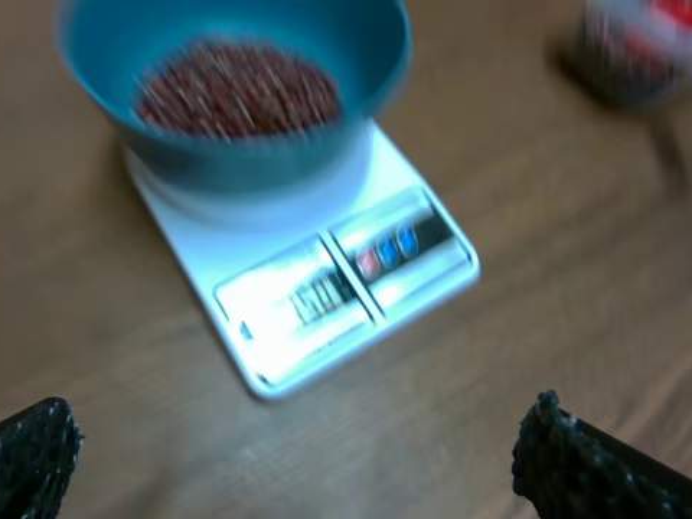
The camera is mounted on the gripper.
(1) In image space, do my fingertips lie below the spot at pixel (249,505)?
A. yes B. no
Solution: B
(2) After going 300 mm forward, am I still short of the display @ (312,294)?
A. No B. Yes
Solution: A
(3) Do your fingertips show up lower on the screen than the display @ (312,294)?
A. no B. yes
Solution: B
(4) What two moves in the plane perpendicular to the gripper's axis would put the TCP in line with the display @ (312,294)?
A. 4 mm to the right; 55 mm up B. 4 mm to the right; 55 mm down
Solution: B
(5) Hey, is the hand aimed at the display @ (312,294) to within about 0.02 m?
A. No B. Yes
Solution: A
